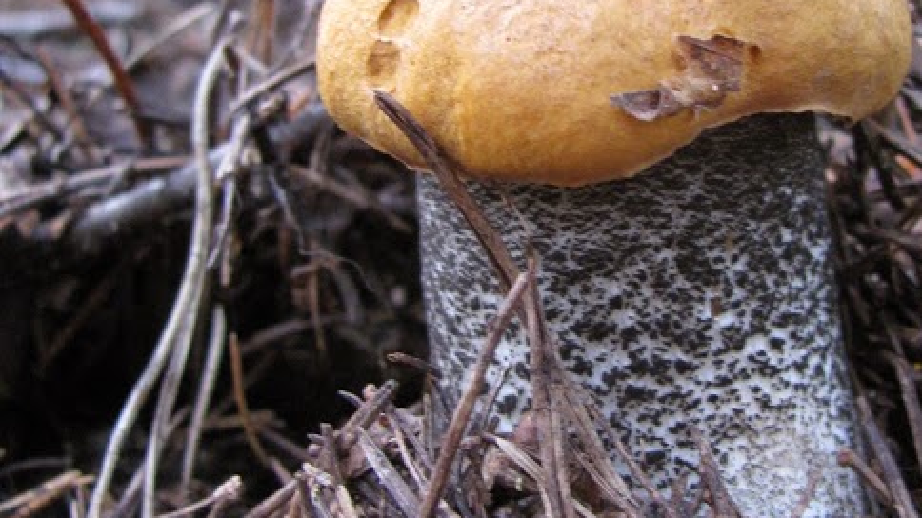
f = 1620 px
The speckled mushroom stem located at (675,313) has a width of 5.2 centimetres.
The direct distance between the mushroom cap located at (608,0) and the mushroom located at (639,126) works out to 1.2 centimetres.
